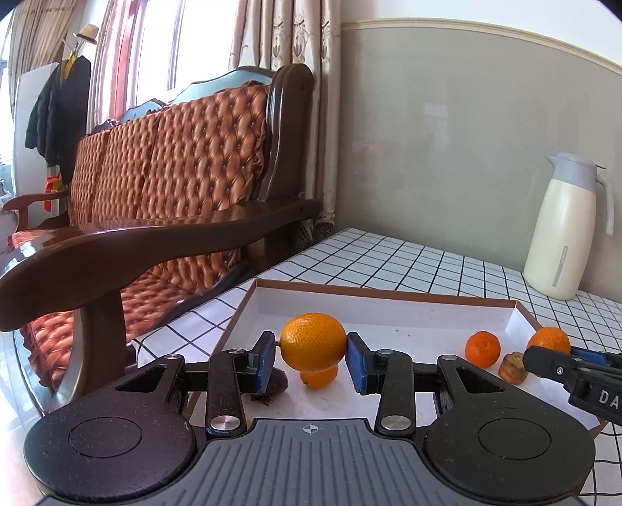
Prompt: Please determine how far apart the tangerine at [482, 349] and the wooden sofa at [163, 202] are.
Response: 80.5 cm

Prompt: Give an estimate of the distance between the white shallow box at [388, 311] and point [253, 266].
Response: 36.7 cm

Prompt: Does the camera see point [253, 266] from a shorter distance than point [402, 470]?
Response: no

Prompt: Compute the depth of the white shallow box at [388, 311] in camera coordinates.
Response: 31.6 cm

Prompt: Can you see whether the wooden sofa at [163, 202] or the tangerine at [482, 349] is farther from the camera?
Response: the wooden sofa

